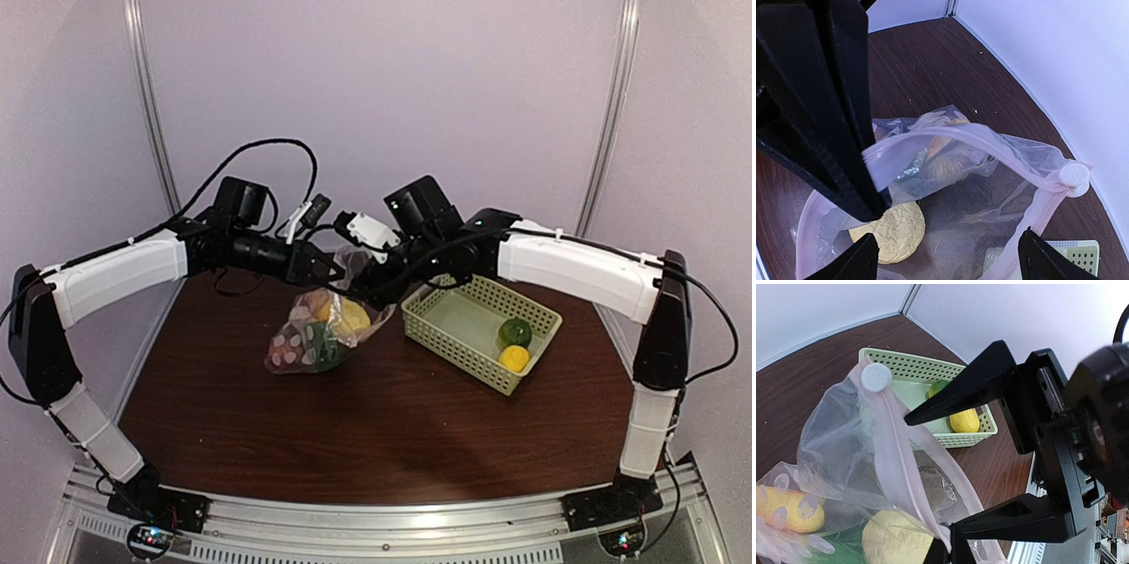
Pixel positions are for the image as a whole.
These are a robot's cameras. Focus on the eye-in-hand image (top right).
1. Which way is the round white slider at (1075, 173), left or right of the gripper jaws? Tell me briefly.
To center on the round white slider at (1075, 173), the arm must translate right.
